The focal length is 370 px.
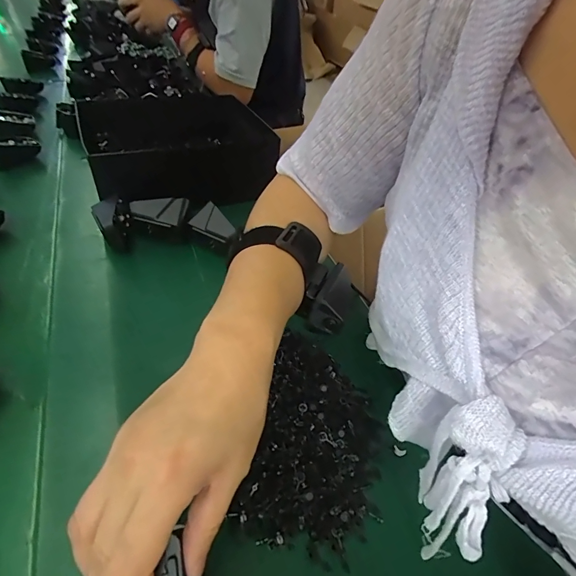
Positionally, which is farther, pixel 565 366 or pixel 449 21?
pixel 449 21

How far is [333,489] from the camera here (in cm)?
25.2

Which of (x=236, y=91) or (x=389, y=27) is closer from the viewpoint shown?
(x=389, y=27)

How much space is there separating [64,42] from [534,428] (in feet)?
4.330

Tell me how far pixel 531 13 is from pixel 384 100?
9.0 centimetres

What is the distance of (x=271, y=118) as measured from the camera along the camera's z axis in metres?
0.944

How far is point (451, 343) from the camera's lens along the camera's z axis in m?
0.173

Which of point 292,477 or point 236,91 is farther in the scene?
point 236,91

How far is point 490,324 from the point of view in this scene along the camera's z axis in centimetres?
17.2

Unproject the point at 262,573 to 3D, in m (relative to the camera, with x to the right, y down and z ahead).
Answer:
(-0.015, 0.173, 0.225)

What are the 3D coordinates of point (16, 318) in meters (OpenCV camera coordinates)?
(-0.261, 0.030, 0.357)

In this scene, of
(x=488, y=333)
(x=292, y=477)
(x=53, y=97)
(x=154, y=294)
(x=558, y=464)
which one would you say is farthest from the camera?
(x=53, y=97)

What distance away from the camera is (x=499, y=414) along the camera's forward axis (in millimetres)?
157

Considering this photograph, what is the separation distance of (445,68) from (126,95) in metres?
0.613

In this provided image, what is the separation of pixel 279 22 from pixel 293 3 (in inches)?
2.55

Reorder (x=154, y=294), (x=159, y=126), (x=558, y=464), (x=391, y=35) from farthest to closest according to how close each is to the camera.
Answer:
(x=159, y=126) > (x=154, y=294) > (x=391, y=35) > (x=558, y=464)

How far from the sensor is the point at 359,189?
289 mm

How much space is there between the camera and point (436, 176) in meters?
0.185

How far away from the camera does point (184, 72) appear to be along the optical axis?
83.3cm

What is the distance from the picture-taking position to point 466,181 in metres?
0.169

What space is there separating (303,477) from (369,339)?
145 mm

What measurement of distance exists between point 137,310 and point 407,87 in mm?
313

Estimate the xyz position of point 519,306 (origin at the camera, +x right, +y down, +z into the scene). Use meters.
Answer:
(0.100, 0.008, 0.161)
